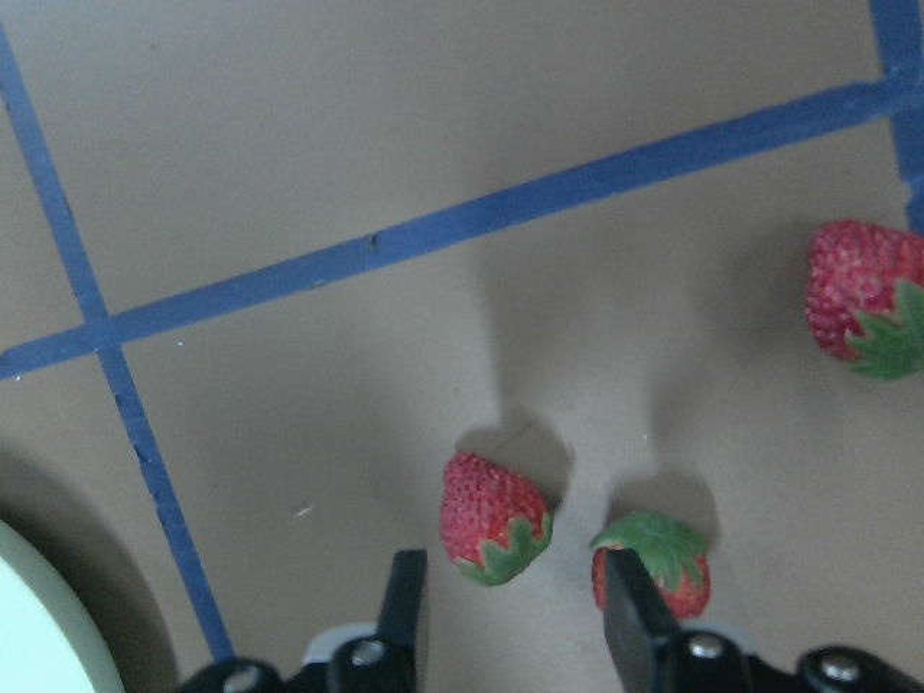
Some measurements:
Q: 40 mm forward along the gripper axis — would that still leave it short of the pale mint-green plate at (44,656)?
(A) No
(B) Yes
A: B
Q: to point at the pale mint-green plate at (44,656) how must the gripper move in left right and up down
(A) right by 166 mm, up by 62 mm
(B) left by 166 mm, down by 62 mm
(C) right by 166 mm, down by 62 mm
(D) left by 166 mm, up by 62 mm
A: B
